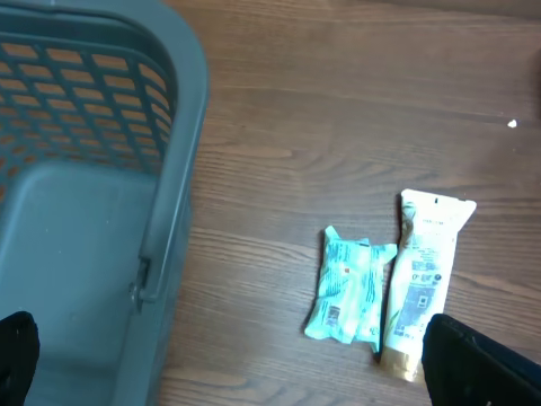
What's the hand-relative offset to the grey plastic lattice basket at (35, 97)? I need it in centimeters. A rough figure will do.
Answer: left by 17 / up by 2 / forward by 26
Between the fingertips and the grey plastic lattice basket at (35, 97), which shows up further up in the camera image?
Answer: the grey plastic lattice basket at (35, 97)
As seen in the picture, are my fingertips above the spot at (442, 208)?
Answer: no
